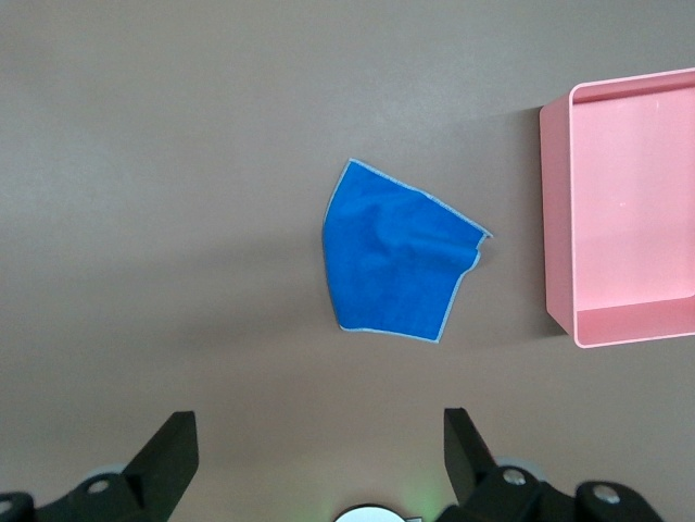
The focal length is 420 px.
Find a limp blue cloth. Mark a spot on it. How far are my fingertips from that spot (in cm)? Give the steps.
Where the fingertips would meet: pixel (322, 415), depth: about 16.4 cm
Limp blue cloth: pixel (399, 249), depth: about 59.2 cm
Forward = object depth - fingertip depth = 59.2 - 16.4 = 42.8 cm
Right of the fingertips: about 8.0 cm
Down from the fingertips: about -7.8 cm
Total distance = sqrt(forward^2 + right^2 + down^2) = sqrt(42.8^2 + 8.0^2 + (-7.8)^2) = 44.2 cm
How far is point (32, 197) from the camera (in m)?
0.597
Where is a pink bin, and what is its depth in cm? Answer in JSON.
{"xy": [616, 136], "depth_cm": 57.0}
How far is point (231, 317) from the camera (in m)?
0.636
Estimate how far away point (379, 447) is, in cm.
68.3
